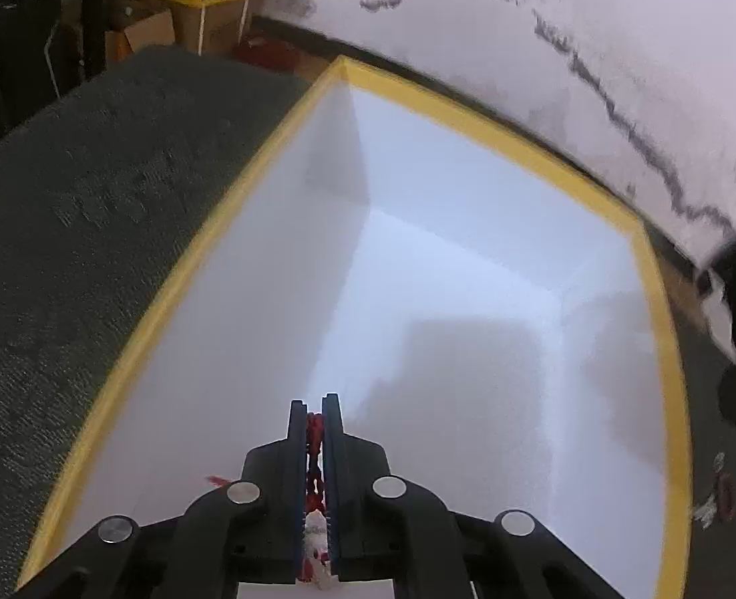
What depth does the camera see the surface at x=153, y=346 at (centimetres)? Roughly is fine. 10 cm
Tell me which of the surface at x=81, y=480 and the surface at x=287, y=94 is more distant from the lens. the surface at x=287, y=94
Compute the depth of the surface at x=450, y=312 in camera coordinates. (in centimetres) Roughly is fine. 28 cm
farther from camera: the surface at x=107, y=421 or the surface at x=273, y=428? the surface at x=273, y=428
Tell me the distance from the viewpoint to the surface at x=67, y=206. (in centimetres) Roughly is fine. 22 cm
